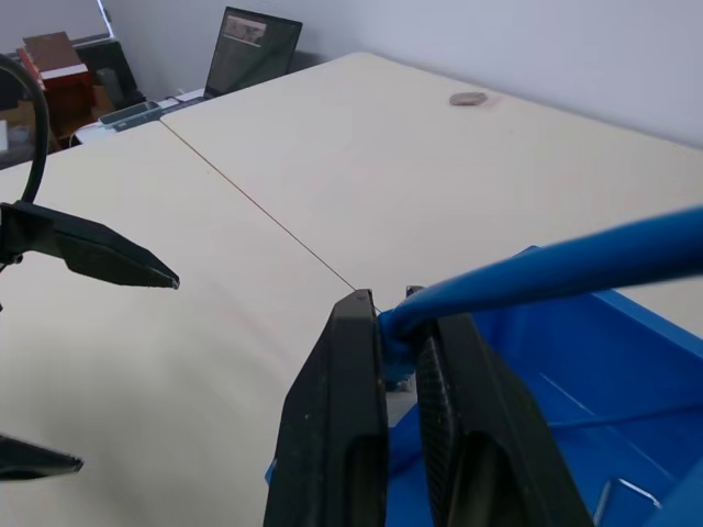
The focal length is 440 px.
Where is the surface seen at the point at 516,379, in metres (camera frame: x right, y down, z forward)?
(0.026, 0.017, 0.067)

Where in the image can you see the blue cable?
[549, 269]

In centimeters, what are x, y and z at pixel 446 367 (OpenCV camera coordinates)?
(1.5, 1.6, 6.8)

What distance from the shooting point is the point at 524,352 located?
258 millimetres

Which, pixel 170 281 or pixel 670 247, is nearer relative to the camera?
pixel 670 247

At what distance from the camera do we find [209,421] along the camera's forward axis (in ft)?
0.879

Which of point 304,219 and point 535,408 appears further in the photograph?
point 304,219

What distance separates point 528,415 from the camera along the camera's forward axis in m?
0.062

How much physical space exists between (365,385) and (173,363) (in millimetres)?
275

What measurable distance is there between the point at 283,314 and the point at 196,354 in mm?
68

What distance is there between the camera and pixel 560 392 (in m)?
0.247

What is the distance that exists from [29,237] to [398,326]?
188 millimetres

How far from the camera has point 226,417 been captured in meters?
0.269

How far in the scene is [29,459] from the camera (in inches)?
5.76

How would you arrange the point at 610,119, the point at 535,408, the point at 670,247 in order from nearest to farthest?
the point at 670,247 → the point at 535,408 → the point at 610,119

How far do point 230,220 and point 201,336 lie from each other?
0.154 metres

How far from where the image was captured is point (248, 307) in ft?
1.112

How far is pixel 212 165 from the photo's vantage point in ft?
1.774
